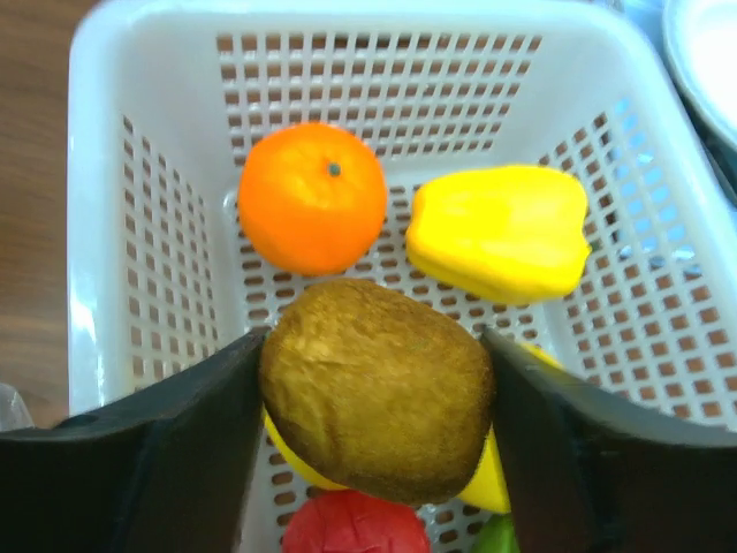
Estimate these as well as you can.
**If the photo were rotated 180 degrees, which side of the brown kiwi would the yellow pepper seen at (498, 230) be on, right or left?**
left

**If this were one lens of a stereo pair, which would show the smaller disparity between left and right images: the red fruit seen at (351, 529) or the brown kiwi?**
the red fruit

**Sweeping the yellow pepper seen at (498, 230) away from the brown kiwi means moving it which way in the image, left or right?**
right

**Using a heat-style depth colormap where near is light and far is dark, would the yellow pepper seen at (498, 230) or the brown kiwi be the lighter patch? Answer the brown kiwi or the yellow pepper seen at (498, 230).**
the brown kiwi

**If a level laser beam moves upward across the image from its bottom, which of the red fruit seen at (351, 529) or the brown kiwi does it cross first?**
the red fruit

